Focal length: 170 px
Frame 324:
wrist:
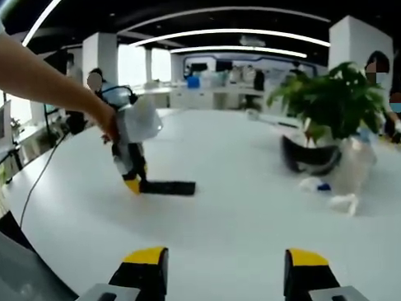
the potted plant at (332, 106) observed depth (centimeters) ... 34.0
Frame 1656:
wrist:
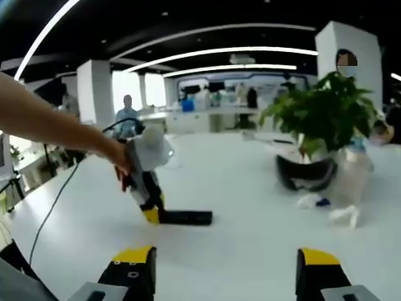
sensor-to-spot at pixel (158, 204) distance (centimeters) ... 37.6
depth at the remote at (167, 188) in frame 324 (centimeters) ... 38.1
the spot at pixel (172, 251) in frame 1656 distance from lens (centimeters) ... 27.5
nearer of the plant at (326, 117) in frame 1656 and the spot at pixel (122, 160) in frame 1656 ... spot at pixel (122, 160) in frame 1656
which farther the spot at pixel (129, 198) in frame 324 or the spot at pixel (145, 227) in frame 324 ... spot at pixel (129, 198) in frame 324
